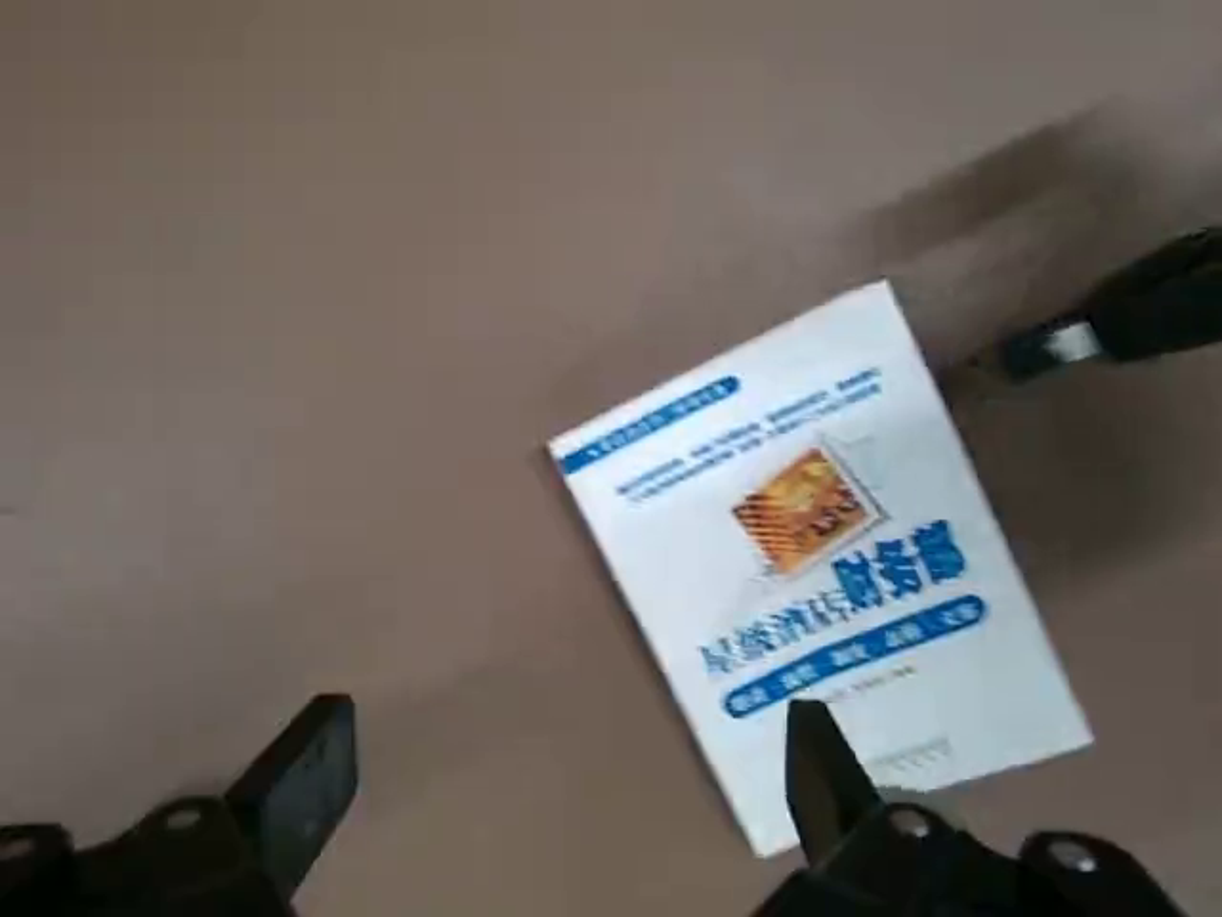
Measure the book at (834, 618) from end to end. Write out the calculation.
Actual size ≈ 22.2 cm
Edge pixels: (716, 359), (913, 790)
Apparent size = √((913 − 716)² + (790 − 359)²) = 474 px
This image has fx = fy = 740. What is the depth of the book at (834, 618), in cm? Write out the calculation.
Distance from the camera = focal length × actual size / apparent size = 740 × 22.2 / 474 = 34.7 cm
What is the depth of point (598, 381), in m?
0.361
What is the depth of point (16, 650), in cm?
33.7
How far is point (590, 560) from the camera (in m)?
0.366
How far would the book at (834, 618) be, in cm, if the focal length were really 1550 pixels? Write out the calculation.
Distance from the camera = focal length × actual size / apparent size = 1550 × 22.2 / 474 = 72.6 cm
